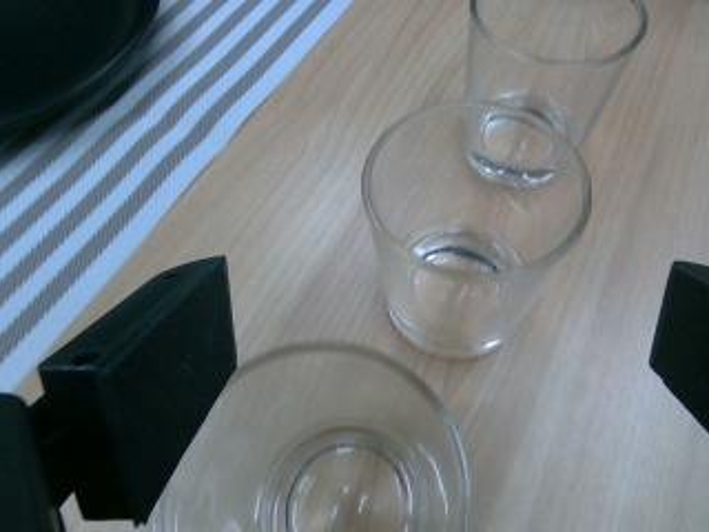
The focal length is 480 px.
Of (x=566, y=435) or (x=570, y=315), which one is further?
(x=570, y=315)

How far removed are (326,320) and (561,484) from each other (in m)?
0.121

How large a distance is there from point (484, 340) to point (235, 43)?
26.3cm

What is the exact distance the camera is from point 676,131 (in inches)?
10.33

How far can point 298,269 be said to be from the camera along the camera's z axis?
24.1 centimetres

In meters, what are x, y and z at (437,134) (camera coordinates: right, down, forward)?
(0.031, -0.049, 0.175)

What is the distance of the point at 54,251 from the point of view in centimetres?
25.8

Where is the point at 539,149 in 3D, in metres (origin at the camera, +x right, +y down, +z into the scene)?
(0.067, -0.042, 0.168)

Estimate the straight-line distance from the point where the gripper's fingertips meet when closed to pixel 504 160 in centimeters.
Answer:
9.6

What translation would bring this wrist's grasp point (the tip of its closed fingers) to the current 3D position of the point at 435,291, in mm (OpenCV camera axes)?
(6, 1, 40)

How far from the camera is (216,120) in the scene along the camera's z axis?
0.294 meters

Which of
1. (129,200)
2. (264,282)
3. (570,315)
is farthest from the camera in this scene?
(129,200)

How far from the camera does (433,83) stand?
29.7cm

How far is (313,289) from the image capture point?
23.5cm

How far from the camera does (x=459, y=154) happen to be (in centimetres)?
18.7

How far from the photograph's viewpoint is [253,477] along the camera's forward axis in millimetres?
195

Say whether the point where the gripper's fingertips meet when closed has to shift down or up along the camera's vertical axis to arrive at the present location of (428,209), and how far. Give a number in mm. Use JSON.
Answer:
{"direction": "up", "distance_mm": 33}

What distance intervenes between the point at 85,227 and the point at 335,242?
132 millimetres

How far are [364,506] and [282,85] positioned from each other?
244mm

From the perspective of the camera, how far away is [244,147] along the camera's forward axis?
0.283 metres

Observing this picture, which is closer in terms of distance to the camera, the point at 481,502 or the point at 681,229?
the point at 481,502

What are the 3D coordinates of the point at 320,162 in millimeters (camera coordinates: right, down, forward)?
(-19, -58, 273)

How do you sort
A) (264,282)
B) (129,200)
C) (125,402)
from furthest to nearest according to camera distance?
(129,200), (264,282), (125,402)

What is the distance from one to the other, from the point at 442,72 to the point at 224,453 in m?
0.248

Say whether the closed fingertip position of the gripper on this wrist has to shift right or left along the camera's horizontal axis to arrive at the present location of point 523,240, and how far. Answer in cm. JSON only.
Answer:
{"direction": "right", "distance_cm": 5.4}

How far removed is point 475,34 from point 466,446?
169 mm

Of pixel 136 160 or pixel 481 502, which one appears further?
pixel 136 160
